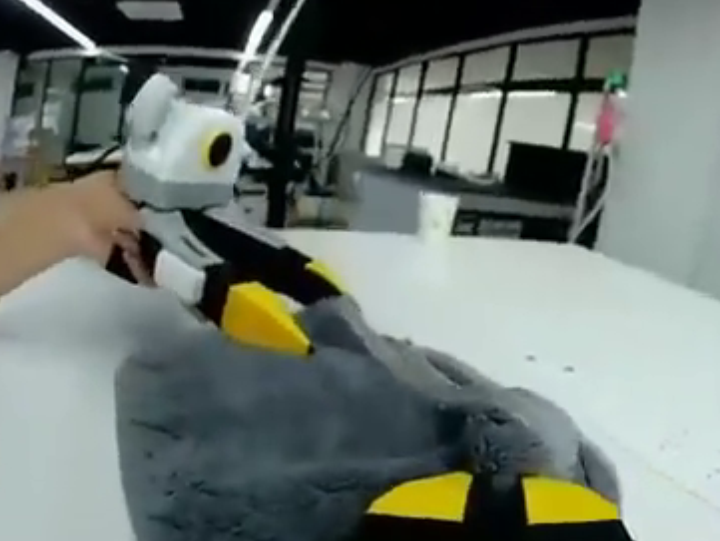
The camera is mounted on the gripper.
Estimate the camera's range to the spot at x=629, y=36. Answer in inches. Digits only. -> 103.9
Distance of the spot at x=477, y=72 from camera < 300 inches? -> yes
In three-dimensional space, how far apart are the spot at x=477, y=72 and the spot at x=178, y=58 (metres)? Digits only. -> 3.921
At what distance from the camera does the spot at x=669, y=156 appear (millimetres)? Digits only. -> 1932
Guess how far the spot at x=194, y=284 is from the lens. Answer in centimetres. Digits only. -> 21.0
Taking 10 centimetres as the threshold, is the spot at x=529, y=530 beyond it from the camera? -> no
